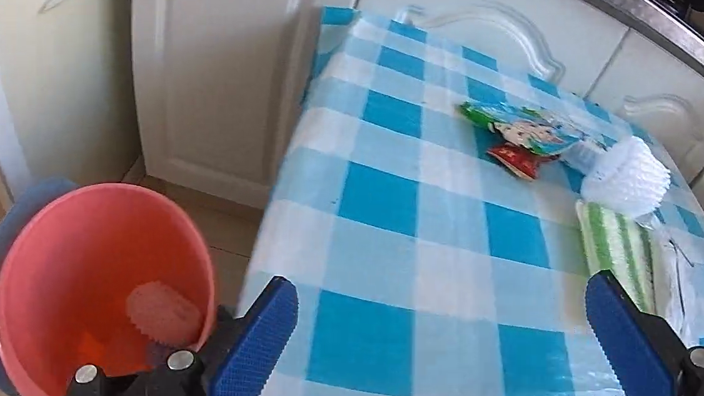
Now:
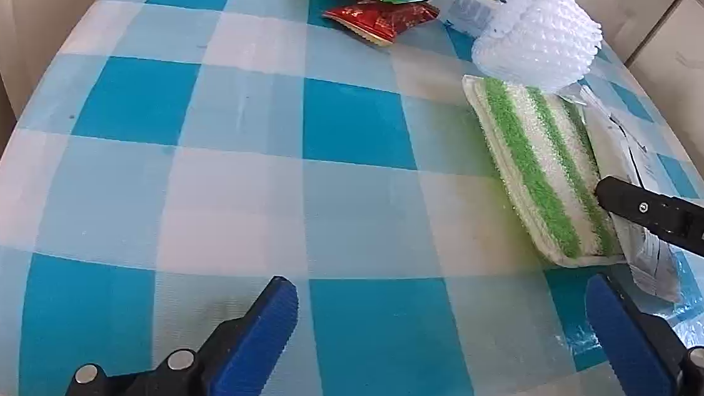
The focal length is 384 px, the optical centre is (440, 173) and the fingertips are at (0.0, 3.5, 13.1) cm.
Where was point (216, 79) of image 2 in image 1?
[430, 195]
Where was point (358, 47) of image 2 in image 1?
[511, 179]
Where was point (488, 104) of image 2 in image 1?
[588, 220]
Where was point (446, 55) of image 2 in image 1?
[564, 187]
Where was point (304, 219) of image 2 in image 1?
[493, 291]
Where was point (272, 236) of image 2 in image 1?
[478, 299]
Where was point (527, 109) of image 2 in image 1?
[612, 226]
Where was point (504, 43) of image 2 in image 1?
[605, 186]
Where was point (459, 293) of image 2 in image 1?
[571, 341]
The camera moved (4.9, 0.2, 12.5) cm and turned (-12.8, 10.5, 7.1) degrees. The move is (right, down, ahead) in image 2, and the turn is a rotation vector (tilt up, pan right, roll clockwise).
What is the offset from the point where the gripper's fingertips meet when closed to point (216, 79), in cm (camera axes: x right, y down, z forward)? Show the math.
Match in image 1: (430, 195)
Lens distortion: too large to triangulate
Estimated depth ≈ 16.4 cm
Right of the camera ≈ -11.2 cm
Down from the camera ≈ -4.7 cm
Offset = (right, down, depth) - fingertips = (-11.2, -4.7, 16.4) - (0.0, 3.5, 13.1) = (-11.2, -8.2, 3.3) cm
Would closing now pinch that exact spot? no
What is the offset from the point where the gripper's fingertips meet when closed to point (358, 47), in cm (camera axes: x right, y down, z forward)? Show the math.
Match in image 1: (511, 179)
Lens distortion: too large to triangulate
Estimated depth ≈ 23.2 cm
Right of the camera ≈ -5.2 cm
Down from the camera ≈ -8.0 cm
Offset = (right, down, depth) - fingertips = (-5.2, -8.0, 23.2) - (0.0, 3.5, 13.1) = (-5.2, -11.5, 10.1) cm
Would closing now pinch that exact spot? no
